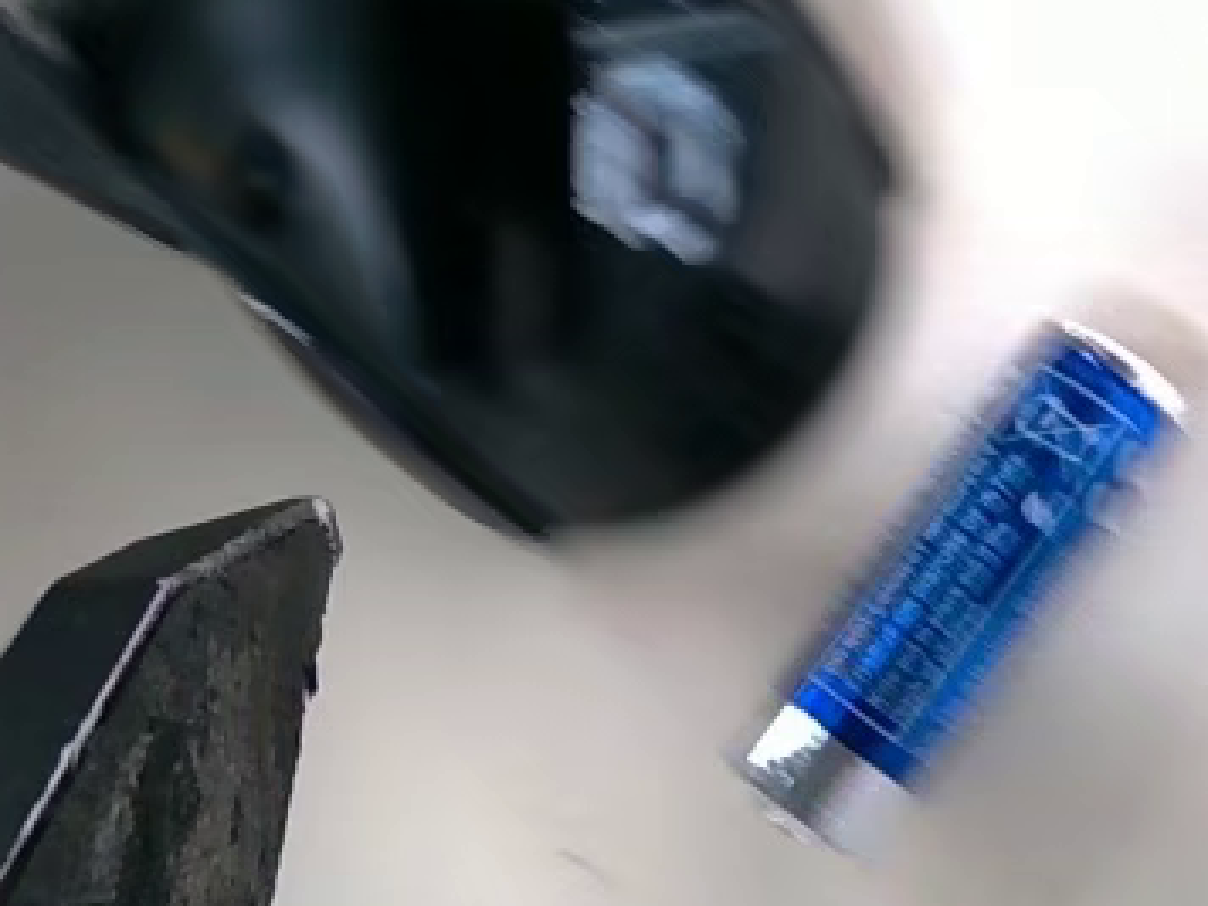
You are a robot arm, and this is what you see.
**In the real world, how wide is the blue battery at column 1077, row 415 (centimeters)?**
1.4 cm

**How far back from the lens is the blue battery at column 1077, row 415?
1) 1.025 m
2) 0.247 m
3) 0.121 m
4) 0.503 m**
3) 0.121 m

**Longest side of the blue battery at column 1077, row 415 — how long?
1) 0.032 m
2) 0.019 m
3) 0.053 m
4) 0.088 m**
3) 0.053 m

